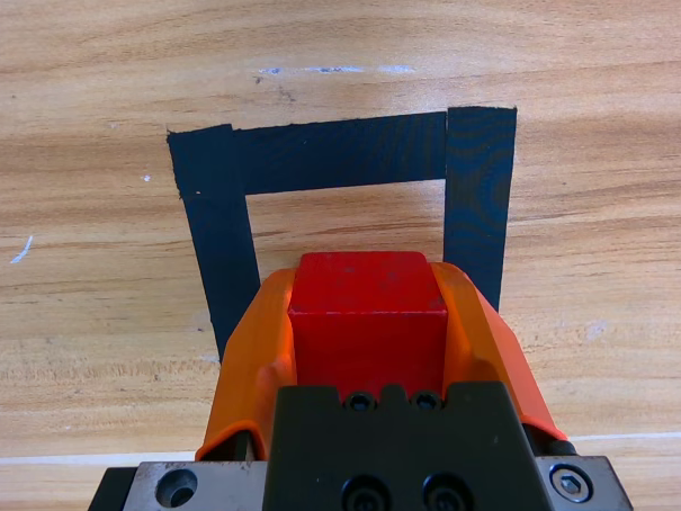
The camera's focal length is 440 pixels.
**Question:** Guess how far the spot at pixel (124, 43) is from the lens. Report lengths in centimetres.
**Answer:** It's about 12.1 cm away.

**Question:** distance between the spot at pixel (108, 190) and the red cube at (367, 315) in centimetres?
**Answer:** I'd say 9.2 cm.

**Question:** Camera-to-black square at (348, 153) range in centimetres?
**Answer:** The camera is 13.3 cm from the black square at (348, 153).

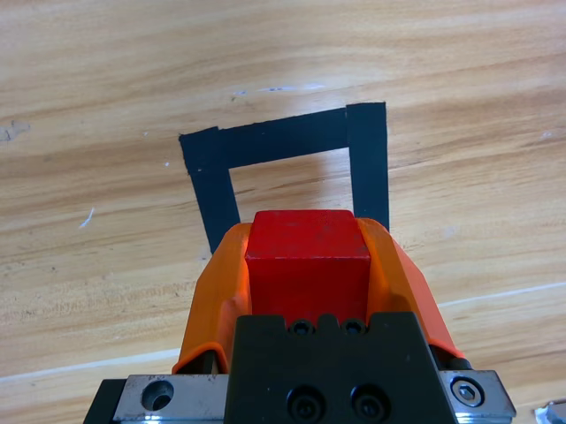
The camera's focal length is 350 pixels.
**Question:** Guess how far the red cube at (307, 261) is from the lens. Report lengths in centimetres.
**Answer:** It's about 11.2 cm away.

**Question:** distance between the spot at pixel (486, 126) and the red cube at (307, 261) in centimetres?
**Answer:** I'd say 13.3 cm.

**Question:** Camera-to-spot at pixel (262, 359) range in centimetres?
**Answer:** The camera is 7.0 cm from the spot at pixel (262, 359).

